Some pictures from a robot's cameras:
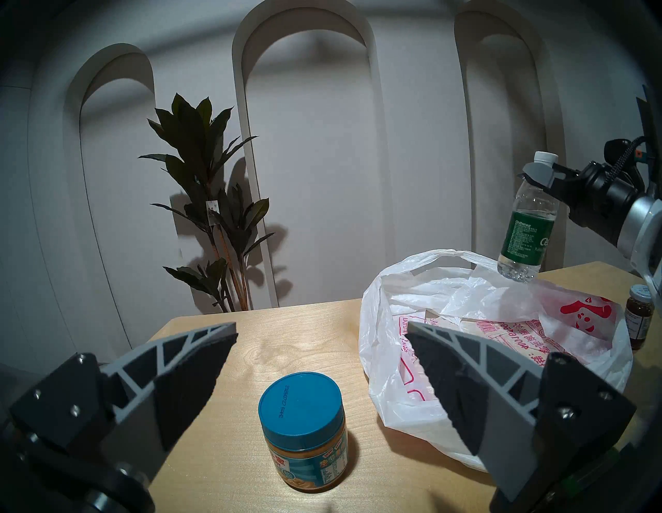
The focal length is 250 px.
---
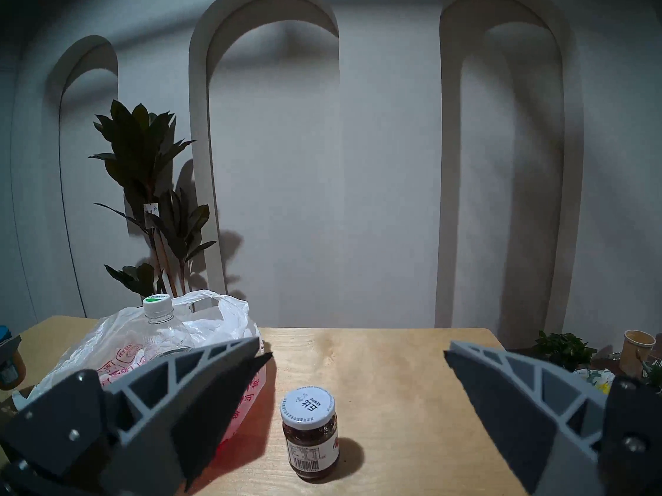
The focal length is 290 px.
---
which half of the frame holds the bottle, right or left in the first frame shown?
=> right
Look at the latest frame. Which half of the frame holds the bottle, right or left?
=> left
